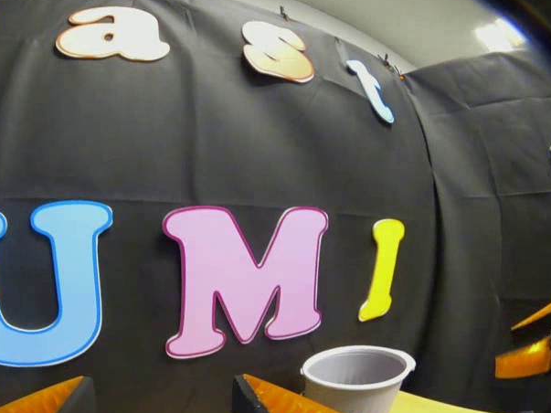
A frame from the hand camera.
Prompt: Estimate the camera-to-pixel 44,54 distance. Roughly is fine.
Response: 34 cm.

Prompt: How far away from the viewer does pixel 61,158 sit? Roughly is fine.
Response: 35 cm.

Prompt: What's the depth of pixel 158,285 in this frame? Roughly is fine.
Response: 43 cm.

